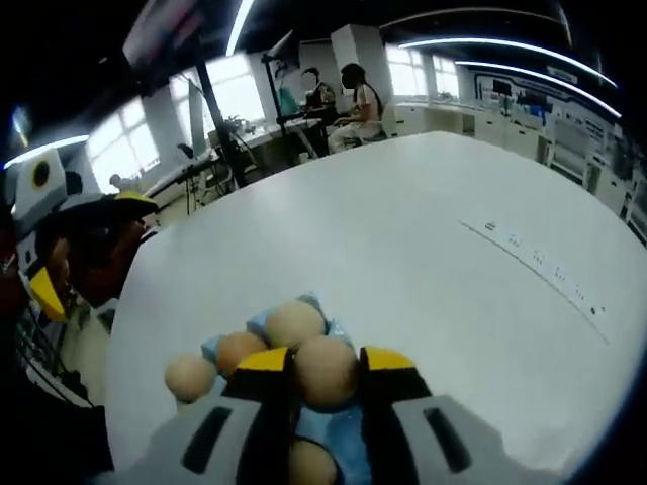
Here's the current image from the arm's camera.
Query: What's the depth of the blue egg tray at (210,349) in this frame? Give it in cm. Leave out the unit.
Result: 13.6
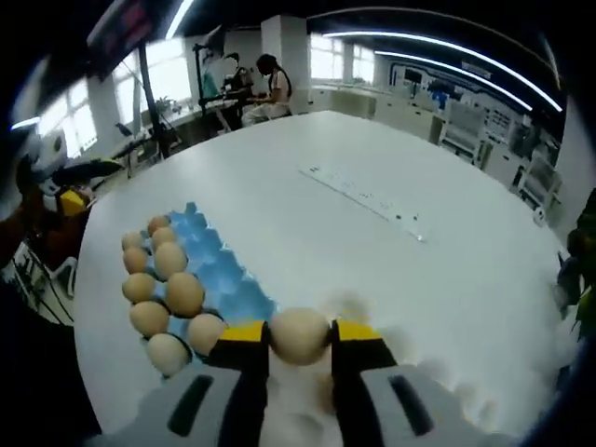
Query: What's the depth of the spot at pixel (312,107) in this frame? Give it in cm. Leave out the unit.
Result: 281.0
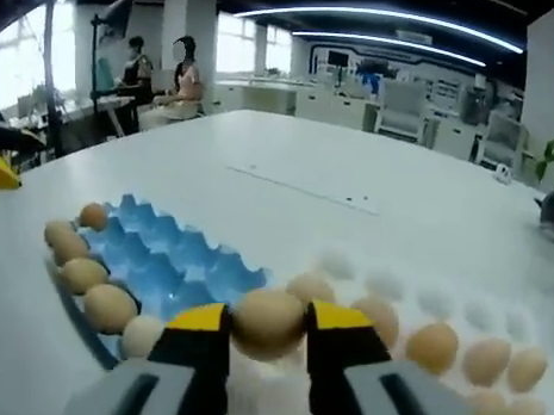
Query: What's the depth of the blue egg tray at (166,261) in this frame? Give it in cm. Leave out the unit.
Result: 20.4
